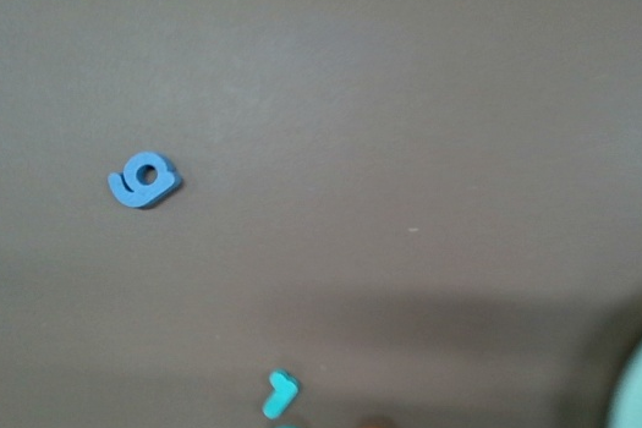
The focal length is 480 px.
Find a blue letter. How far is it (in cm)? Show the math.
Location: (143, 180)
Endpoints: (116, 199), (170, 161)
Apparent span = √((170 - 116)² + (199 - 161)²) = 66 px
Actual span ≈ 3.6 cm
Distance = focal length · actual span / apparent span = 480 · 3.6 / 66 = 26.2 cm
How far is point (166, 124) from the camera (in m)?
0.251
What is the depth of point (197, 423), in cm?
27.6
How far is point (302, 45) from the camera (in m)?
0.244
